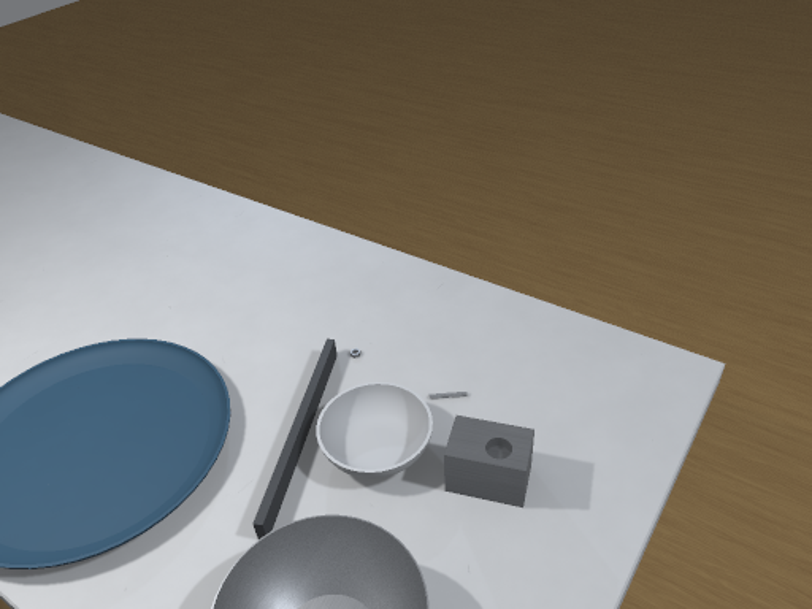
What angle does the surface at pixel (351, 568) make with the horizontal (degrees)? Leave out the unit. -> 44
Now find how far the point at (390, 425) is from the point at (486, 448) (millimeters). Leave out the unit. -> 113
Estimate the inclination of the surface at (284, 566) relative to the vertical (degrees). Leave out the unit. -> 39
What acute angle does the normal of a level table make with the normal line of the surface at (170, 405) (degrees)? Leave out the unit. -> 0
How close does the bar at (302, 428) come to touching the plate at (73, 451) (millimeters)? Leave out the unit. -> 58
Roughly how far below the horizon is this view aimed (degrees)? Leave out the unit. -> 40
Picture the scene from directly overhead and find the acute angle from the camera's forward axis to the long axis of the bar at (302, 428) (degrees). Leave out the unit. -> 13
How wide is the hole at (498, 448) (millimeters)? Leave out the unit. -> 22
